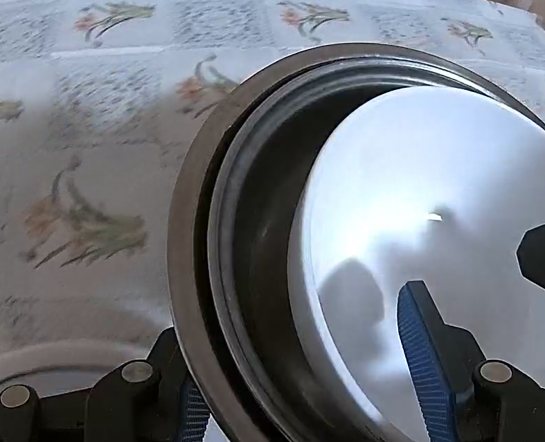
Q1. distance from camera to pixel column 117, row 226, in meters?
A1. 0.247

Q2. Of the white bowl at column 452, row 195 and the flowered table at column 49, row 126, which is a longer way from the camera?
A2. flowered table

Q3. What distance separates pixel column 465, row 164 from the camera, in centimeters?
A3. 13.9

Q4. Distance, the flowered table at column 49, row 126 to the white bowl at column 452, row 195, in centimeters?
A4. 27.1

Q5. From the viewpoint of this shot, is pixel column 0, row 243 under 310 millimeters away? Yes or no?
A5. Yes.

